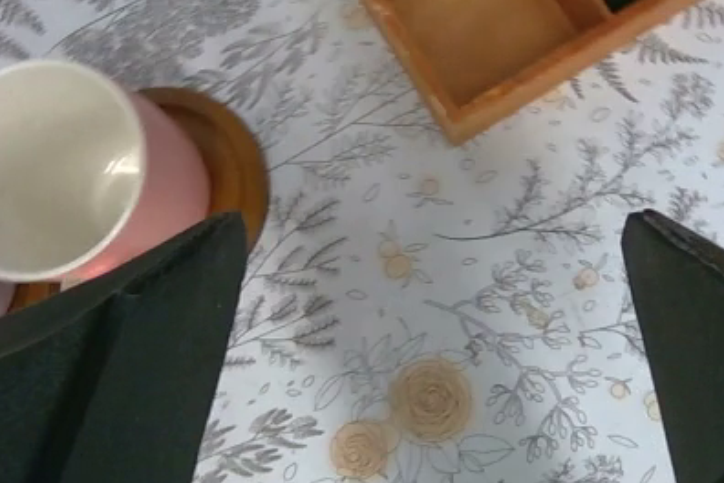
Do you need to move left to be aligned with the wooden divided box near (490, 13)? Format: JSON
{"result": false}
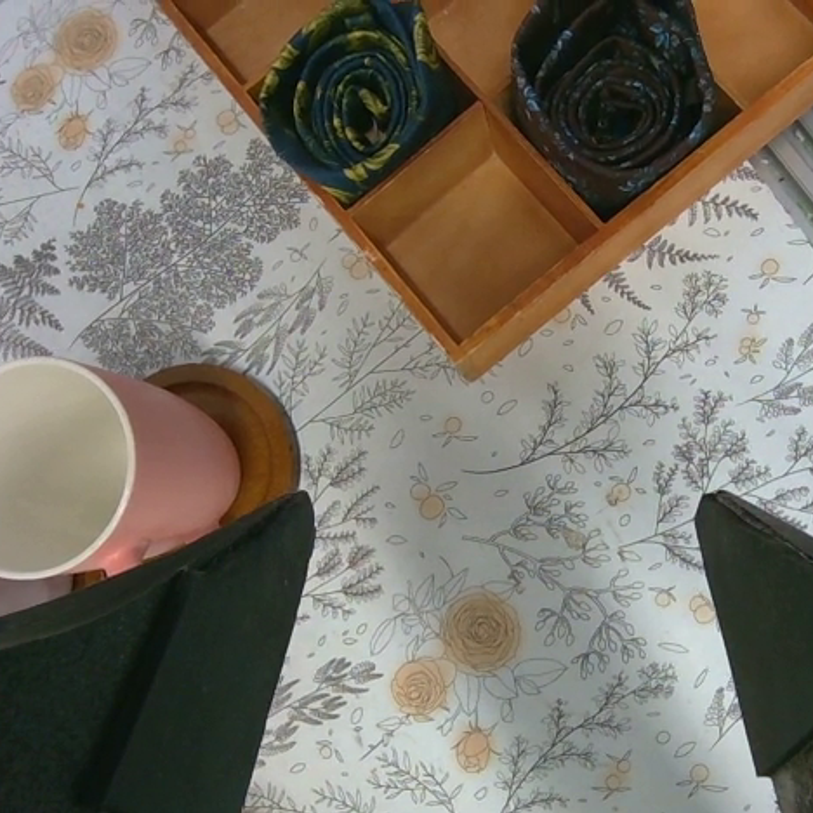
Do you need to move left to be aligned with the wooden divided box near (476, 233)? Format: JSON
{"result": true}
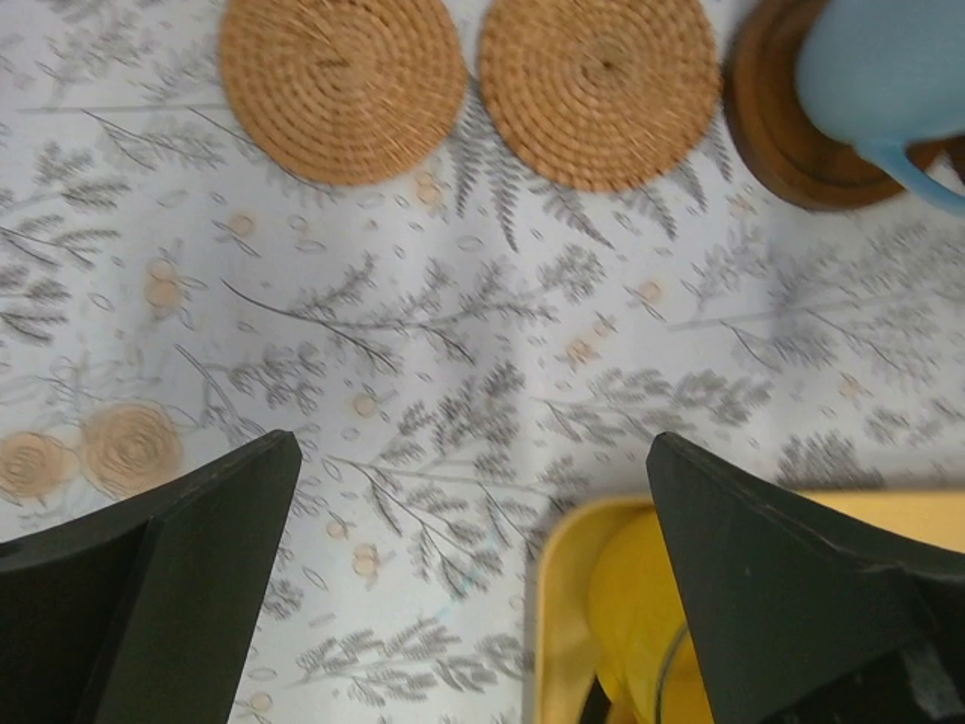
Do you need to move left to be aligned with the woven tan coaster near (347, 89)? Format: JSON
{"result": true}
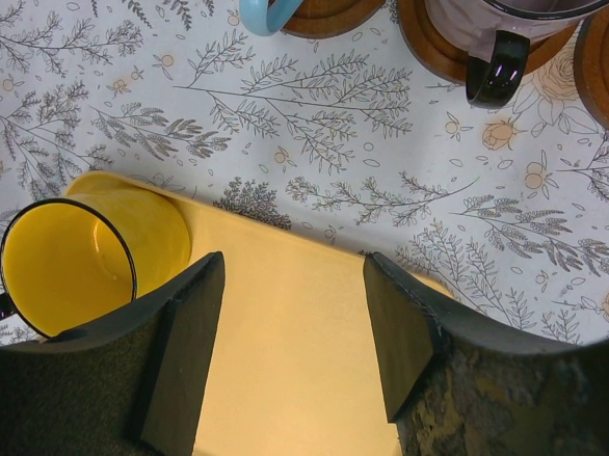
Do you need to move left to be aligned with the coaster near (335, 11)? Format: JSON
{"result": false}
